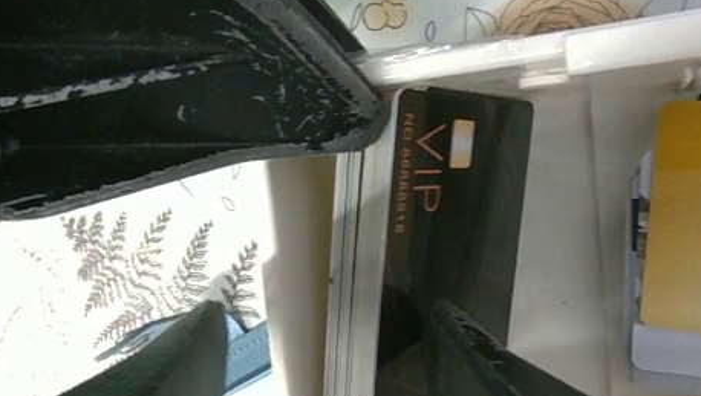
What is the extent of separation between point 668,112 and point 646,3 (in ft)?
0.111

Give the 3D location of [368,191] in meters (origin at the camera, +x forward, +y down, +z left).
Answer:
(0.145, -0.001, -0.004)

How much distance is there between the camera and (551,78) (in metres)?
0.132

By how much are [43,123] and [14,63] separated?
0.014 m

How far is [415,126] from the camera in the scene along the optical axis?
0.468 ft

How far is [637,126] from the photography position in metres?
0.173

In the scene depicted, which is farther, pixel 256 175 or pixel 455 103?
pixel 256 175

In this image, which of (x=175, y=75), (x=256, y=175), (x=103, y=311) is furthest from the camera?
(x=103, y=311)

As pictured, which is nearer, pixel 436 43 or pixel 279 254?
pixel 279 254

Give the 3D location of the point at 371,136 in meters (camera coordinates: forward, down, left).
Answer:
(0.138, -0.012, -0.004)

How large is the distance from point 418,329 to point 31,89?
0.316 feet

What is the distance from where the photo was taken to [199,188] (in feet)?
0.751

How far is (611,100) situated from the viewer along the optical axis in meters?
0.175

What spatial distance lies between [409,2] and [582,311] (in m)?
0.100

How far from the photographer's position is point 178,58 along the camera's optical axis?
11.0cm

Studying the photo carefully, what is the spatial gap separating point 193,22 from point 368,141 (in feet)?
0.150

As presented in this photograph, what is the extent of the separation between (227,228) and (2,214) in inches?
4.68

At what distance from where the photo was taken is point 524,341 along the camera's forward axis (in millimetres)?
188

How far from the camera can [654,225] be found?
158 mm

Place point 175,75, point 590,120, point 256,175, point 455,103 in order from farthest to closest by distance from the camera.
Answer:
point 256,175
point 590,120
point 455,103
point 175,75

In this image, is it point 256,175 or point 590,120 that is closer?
point 590,120

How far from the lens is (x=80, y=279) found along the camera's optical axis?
0.833ft

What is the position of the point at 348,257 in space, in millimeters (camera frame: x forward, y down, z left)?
(149, 14, 1)
